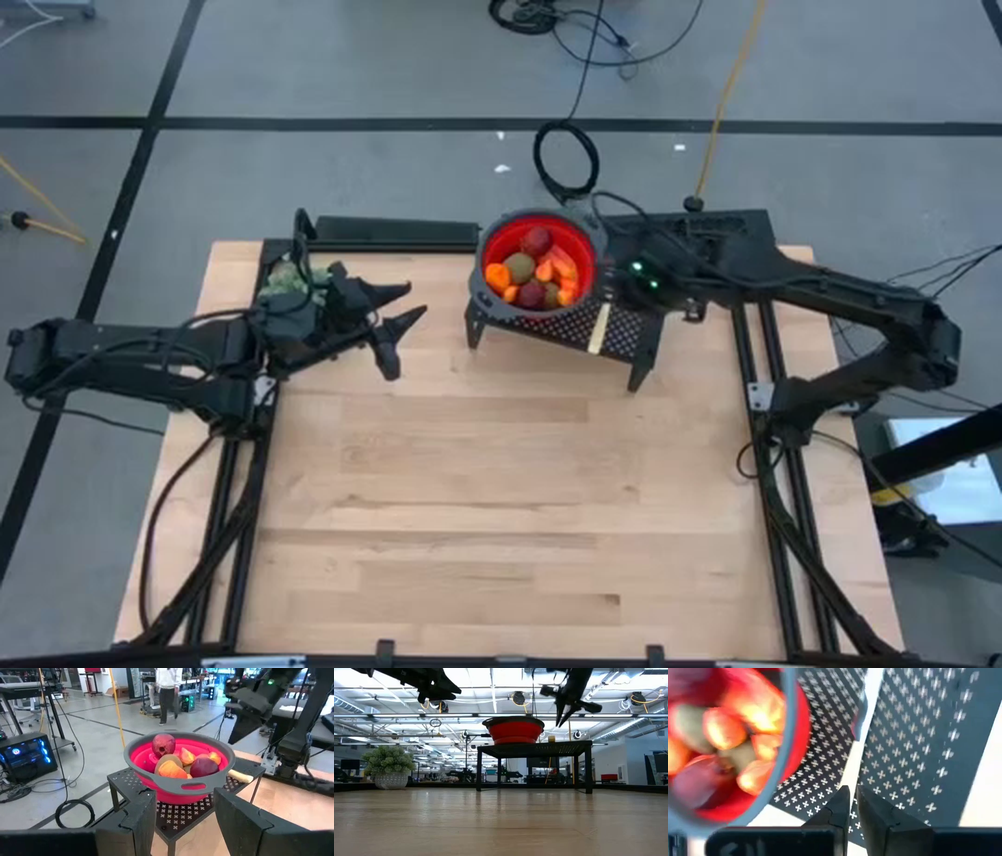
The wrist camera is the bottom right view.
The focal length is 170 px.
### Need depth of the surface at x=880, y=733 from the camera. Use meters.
0.159 m

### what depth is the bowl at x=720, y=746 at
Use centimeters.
14.5 cm

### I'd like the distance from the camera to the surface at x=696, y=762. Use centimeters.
14.5 cm

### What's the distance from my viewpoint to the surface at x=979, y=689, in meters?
0.129 m

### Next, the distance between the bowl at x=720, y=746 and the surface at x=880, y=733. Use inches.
5.6 in

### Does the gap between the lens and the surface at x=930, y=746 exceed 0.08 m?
yes

